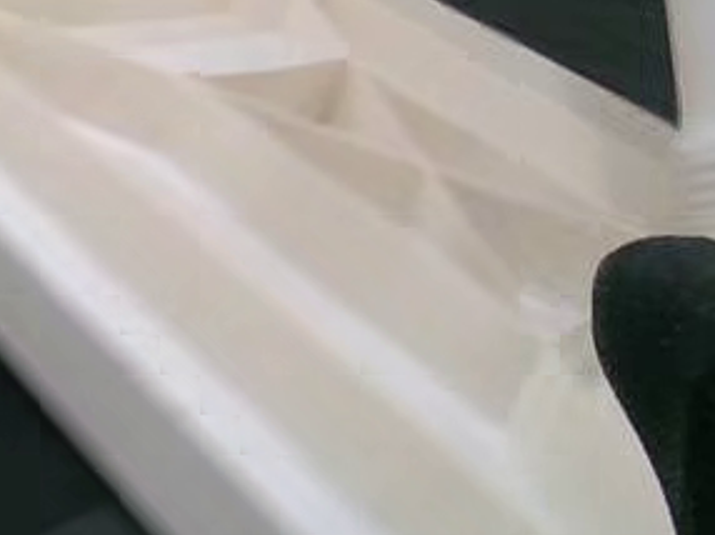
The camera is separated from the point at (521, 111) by 47.6 cm.
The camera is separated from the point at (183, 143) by 34.9 cm.
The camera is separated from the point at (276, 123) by 36.1 cm.
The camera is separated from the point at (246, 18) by 48.1 cm.
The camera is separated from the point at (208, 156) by 34.5 cm.
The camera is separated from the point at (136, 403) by 24.4 cm.
